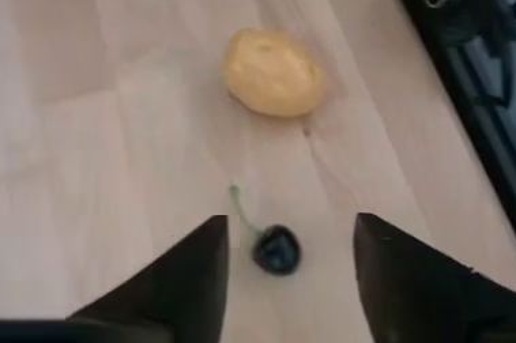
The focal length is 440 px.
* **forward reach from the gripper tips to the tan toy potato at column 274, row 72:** 132 millimeters
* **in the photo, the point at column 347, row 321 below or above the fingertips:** below
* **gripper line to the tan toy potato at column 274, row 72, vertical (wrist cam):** 20 millimeters up
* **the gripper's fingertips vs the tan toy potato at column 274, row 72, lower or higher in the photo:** lower
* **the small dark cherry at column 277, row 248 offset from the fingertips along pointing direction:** 95 millimeters
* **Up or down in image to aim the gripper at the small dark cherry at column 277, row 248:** down
